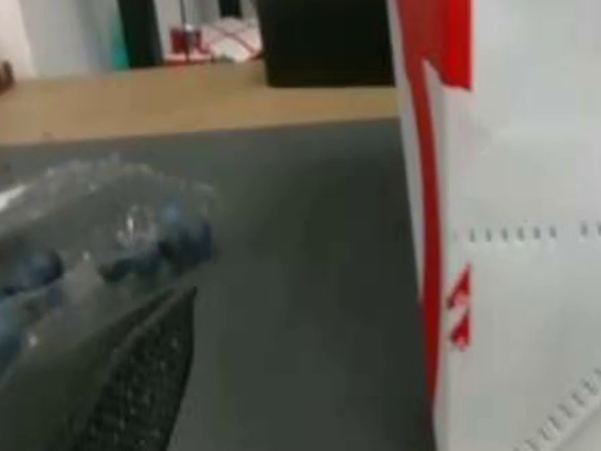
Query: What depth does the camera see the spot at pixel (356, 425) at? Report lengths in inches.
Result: 11.5 inches
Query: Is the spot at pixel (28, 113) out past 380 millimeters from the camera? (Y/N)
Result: Y
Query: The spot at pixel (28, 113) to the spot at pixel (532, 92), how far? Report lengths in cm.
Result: 69.7 centimeters
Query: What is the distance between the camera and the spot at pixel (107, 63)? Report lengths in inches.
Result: 42.7 inches
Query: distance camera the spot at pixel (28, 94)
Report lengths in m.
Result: 0.835 meters
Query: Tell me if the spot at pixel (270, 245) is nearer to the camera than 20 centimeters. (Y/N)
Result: N
